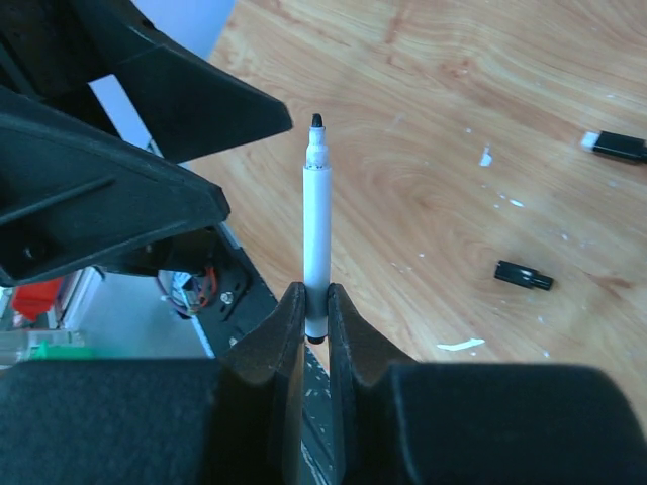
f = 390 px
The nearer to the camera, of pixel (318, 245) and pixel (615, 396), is pixel (615, 396).
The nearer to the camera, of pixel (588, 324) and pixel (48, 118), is pixel (48, 118).
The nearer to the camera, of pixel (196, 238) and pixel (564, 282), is pixel (564, 282).
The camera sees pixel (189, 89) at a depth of 180 millimeters.
